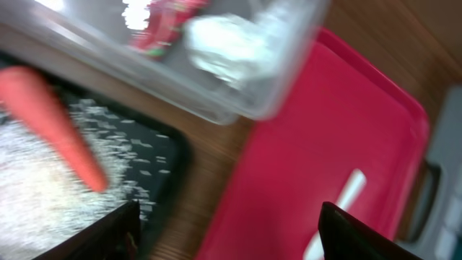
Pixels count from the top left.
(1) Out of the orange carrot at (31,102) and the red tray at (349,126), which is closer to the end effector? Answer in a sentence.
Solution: Checking the orange carrot at (31,102) against the red tray at (349,126), the one nearer my gripper is the orange carrot.
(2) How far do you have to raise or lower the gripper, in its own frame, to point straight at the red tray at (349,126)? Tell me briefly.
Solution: You'd move 3.0 inches down.
